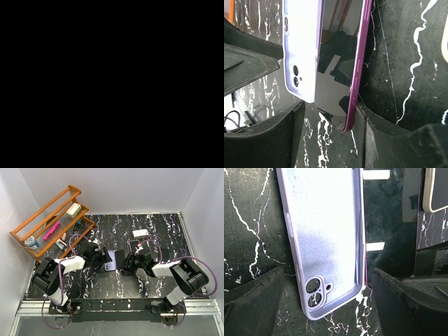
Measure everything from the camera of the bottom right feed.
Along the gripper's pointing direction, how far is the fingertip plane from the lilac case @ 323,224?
1.4 in or so.

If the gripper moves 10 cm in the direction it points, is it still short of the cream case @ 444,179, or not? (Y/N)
Y

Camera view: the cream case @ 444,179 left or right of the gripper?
That's right.

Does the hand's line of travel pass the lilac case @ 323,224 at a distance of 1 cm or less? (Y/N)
N

